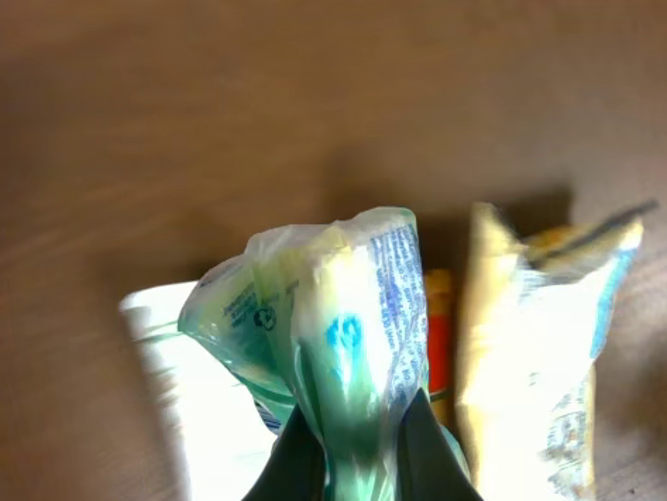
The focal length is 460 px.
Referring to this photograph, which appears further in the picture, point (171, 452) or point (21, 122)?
point (171, 452)

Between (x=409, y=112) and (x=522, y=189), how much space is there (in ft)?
0.27

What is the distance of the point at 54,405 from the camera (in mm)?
268

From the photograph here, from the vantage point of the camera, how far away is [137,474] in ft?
0.90

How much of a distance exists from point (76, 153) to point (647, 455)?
404 millimetres

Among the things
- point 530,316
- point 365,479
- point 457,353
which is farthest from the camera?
point 457,353

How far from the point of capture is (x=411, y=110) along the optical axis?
0.857 feet

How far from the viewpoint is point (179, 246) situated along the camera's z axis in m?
0.26

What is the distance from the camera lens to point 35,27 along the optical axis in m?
0.24

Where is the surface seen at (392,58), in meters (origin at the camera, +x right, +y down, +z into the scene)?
(0.034, -0.109, 0.257)

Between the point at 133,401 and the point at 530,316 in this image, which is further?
the point at 133,401

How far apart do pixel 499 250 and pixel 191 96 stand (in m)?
0.18

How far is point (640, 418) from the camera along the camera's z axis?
0.29 metres

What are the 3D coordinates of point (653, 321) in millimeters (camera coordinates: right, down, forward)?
(212, 47, 285)

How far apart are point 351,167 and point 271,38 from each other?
0.08m

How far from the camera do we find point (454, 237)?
0.27 m

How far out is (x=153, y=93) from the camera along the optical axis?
0.25 metres

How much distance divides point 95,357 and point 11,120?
0.436ft

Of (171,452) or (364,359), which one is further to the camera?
(171,452)

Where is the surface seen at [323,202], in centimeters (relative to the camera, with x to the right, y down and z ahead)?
(-0.5, -2.7, 26.4)

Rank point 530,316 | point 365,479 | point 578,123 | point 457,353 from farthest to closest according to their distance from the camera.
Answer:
point 578,123 → point 457,353 → point 530,316 → point 365,479

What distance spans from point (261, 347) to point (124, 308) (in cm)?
18.9

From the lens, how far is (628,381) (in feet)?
0.95
